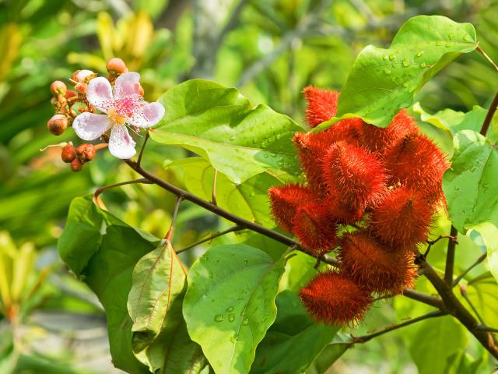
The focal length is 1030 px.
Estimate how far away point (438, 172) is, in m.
0.538
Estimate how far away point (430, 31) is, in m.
0.546
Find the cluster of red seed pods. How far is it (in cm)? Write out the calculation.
Position in the image: (359, 206)
Endpoints: (348, 323), (366, 125)
Size in pixels = √((366 − 348)² + (323 − 125)²) = 199 px
Physical size ≈ 10.3 cm
Distance = focal length × physical size ÷ size in pixels = 1030 × 10.3 ÷ 199 = 53.3 cm
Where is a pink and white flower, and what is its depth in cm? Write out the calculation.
Position in the image: (117, 113)
Endpoints: (83, 139), (139, 89)
Size in pixels = √((139 − 83)² + (139 − 89)²) = 75 px
Physical size ≈ 4.0 cm
Distance = focal length × physical size ÷ size in pixels = 1030 × 4.0 ÷ 75 = 54.9 cm
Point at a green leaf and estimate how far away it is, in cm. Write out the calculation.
Position in the image: (401, 68)
Endpoints: (314, 129), (468, 23)
Size in pixels = √((468 − 314)² + (129 − 23)²) = 187 px
Physical size ≈ 9.7 cm
Distance = focal length × physical size ÷ size in pixels = 1030 × 9.7 ÷ 187 = 53.4 cm
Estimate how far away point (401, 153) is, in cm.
54.1
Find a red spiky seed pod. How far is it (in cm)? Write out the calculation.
Position in the image: (376, 263)
Endpoints: (340, 245), (412, 283)
Size in pixels = √((412 − 340)² + (283 − 245)²) = 81 px
Physical size ≈ 4.2 cm
Distance = focal length × physical size ÷ size in pixels = 1030 × 4.2 ÷ 81 = 53.4 cm
